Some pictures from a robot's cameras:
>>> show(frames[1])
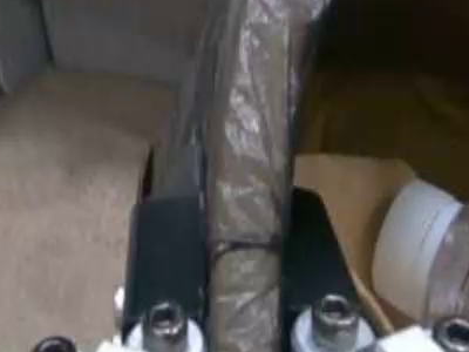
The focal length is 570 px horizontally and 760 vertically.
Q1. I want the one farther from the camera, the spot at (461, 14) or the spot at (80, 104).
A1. Probably the spot at (80, 104).

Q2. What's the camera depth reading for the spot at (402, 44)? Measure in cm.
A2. 25.9 cm from the camera.

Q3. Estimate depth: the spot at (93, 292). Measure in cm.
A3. I'd say 66.4 cm.

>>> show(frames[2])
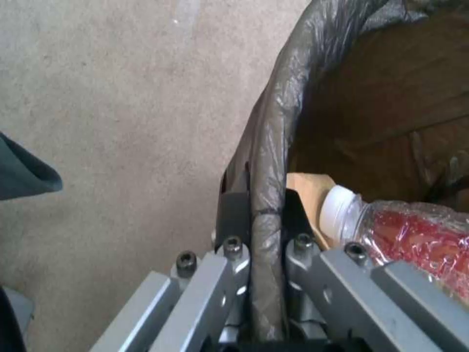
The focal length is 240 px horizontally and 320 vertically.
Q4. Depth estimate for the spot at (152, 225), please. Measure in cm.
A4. Approximately 40.0 cm.

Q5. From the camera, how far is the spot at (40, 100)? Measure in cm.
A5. The depth is 42.6 cm.

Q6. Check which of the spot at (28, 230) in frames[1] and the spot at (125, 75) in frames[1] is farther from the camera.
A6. The spot at (125, 75) in frames[1] is the more distant one.

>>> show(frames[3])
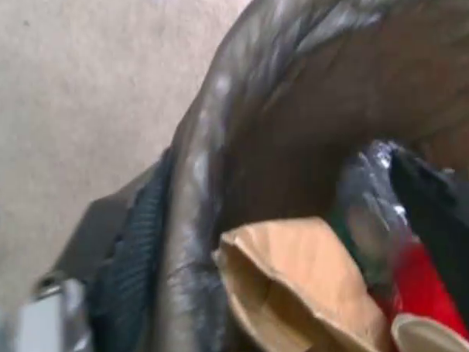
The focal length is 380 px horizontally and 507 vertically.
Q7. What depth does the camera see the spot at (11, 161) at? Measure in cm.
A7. About 43.0 cm.

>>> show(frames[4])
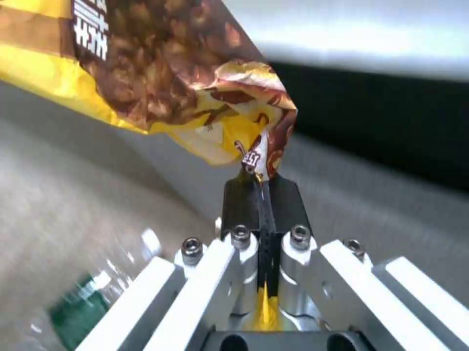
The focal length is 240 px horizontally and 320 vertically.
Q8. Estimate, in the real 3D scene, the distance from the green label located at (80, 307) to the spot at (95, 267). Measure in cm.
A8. Roughly 5.5 cm.

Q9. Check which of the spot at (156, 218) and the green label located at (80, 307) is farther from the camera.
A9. That would be the spot at (156, 218).

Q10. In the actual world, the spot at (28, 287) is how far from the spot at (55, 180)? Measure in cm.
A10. I get 17.0 cm.

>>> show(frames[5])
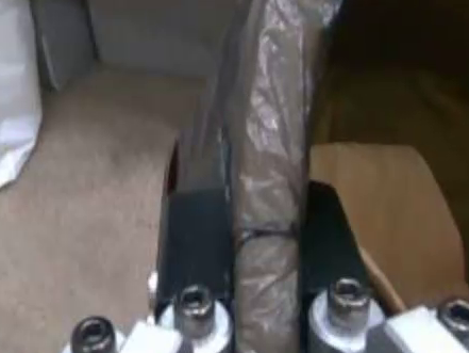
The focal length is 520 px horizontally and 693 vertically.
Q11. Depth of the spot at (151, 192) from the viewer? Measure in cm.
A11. Somewhere near 74.1 cm.

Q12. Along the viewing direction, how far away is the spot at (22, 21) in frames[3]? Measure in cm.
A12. It's 48.1 cm away.

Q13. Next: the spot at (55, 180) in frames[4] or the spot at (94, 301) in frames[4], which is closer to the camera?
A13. That's the spot at (94, 301) in frames[4].

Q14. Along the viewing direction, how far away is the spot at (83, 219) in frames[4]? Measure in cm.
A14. About 43.4 cm from the camera.

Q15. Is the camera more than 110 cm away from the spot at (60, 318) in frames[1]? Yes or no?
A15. no

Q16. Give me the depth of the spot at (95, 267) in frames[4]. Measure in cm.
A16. Its depth is about 38.7 cm.

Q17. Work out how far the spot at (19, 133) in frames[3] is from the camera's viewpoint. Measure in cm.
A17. The depth is 43.9 cm.

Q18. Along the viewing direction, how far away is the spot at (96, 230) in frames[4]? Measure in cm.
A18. Around 42.4 cm.

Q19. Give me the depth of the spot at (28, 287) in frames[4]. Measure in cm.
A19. That's 37.0 cm.

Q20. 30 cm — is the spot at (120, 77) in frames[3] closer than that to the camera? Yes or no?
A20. no

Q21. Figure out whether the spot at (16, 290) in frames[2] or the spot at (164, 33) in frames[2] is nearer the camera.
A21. The nearer one is the spot at (16, 290) in frames[2].

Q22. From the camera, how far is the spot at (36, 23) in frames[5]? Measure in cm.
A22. The spot at (36, 23) in frames[5] sits about 73.9 cm away.

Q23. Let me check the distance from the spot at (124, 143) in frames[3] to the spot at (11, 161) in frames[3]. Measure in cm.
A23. It comes to 12.3 cm.

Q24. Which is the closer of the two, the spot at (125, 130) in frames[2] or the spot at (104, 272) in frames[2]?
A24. The spot at (104, 272) in frames[2] is nearer.

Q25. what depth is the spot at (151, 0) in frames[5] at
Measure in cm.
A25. The spot at (151, 0) in frames[5] sits about 76.6 cm away.

